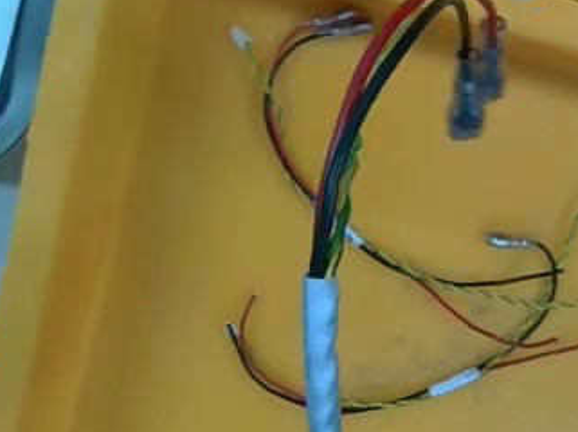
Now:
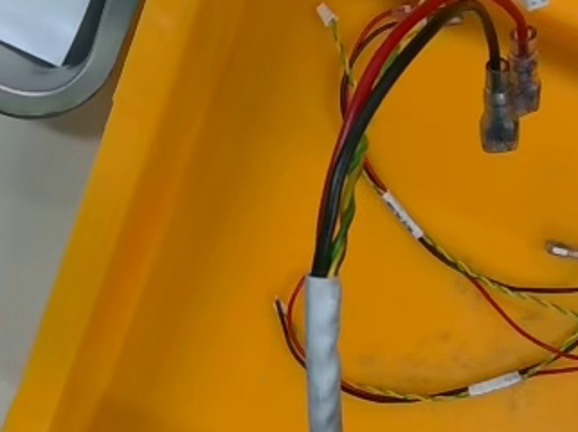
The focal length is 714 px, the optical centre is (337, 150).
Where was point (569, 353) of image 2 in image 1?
[524, 343]
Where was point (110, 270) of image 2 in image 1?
[46, 312]
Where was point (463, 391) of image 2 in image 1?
[424, 393]
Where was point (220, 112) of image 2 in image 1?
[149, 144]
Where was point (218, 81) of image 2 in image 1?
[143, 114]
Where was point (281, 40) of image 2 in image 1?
[200, 66]
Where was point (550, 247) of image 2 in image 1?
[489, 239]
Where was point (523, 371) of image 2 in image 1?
[480, 366]
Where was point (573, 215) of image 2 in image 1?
[508, 205]
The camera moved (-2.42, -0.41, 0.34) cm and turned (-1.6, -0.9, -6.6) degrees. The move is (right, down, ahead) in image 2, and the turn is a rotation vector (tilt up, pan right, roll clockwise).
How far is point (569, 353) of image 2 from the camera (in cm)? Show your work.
Same point in image 1: (524, 343)
Lens distortion: small
Corrected for the turn = (524, 343) rotated by (1.6, 0.9, 6.6) degrees = (512, 343)
Shift in x = 512 - 569 = -57 px
Pixels from centre = 512 - 337 = 175 px
Depth = (focal length * move right - pixels from centre * move ahead) / shift = (714 * (-2.42) - 175 * 0.34) / (-57) = (-1727.88 - 59.5) / (-57) = -1787.38 / (-57) = 31.4 cm
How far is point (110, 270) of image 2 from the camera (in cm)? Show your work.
Same point in image 1: (46, 312)
Lens distortion: small
Corrected for the turn = (46, 312) rotated by (1.6, 0.9, 6.6) degrees = (45, 257)
Shift in x = 45 - 110 = -65 px
Pixels from centre = 45 - 337 = -292 px
Depth = (focal length * move right - pixels from centre * move ahead) / shift = (714 * (-2.42) - (-292) * 0.34) / (-65) = (-1727.88 - (-99.28)) / (-65) = -1628.6 / (-65) = 25.1 cm
